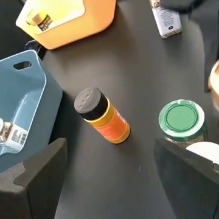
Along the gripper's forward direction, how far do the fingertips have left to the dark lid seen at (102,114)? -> 16.4 cm
